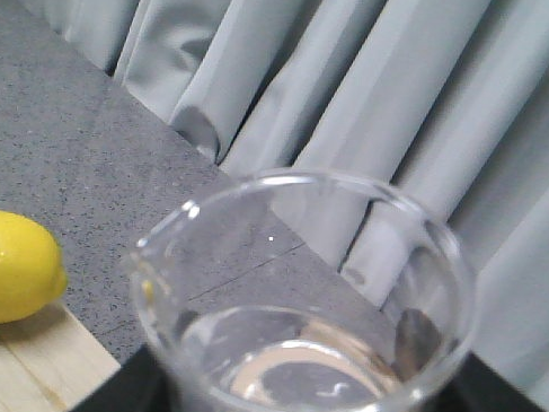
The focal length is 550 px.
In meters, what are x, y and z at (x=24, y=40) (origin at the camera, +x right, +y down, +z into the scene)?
(-0.325, -0.216, 0.742)

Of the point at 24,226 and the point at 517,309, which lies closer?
the point at 24,226

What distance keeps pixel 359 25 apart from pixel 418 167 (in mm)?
162

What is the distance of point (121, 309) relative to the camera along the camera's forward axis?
429mm

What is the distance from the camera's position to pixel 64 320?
1.223ft

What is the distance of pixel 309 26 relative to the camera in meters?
0.632

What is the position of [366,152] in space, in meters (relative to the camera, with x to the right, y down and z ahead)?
(0.099, -0.057, 0.584)

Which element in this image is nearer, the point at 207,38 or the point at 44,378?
the point at 44,378

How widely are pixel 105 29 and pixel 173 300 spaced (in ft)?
2.435

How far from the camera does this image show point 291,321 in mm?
144

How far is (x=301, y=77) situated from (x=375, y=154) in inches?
4.77

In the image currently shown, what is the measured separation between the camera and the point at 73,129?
0.615 metres

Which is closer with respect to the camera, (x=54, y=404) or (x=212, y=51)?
(x=54, y=404)

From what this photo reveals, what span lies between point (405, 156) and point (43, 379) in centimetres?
41.0

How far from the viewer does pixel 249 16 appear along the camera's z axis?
2.022ft

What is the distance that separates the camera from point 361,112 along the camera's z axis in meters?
0.571

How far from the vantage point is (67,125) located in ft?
2.018

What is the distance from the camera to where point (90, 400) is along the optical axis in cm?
8.2

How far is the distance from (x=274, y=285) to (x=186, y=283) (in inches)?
1.40

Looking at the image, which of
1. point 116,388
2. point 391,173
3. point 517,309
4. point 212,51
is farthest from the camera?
point 212,51

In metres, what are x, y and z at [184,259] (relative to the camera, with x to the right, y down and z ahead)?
(-0.016, 0.010, 0.101)

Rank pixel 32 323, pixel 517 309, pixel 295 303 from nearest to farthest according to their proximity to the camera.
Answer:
pixel 295 303 < pixel 32 323 < pixel 517 309

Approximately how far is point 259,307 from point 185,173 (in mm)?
532
